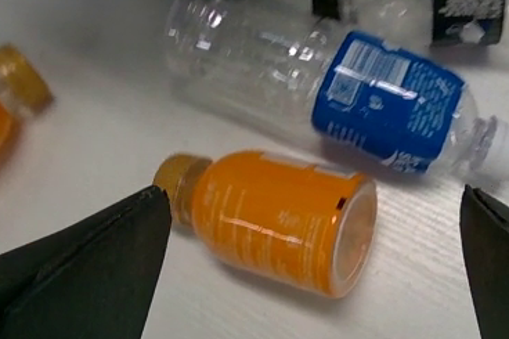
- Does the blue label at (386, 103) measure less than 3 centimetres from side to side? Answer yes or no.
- No.
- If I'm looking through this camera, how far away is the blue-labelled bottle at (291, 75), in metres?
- 0.293 metres.
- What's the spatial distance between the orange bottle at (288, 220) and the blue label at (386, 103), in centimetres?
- 7.8 centimetres.
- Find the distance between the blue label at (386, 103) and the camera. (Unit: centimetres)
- 27.7 centimetres.
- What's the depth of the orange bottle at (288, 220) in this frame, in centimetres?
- 25.3 centimetres.
